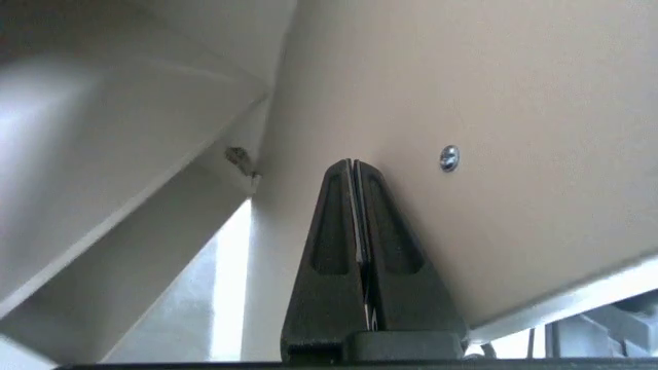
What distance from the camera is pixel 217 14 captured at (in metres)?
0.45

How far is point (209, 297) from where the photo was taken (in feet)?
2.41

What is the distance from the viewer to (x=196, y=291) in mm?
717

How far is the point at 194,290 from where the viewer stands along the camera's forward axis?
0.71 meters

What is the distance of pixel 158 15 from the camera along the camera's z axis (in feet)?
1.54
